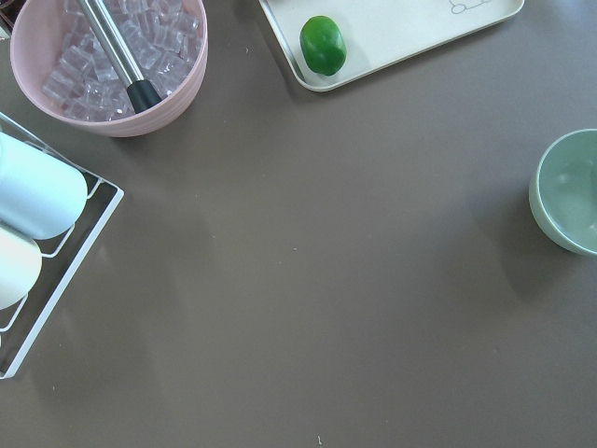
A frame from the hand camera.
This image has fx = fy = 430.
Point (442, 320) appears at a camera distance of 45.2 cm.
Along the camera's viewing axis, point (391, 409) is 43.3 cm out.
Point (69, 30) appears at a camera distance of 47.6 cm.
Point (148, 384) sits 44.2 cm from the camera.
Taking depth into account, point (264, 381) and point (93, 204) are 27.0 cm apart.
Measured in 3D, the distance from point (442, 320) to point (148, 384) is 30.9 cm.
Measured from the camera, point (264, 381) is 44.1 cm away.
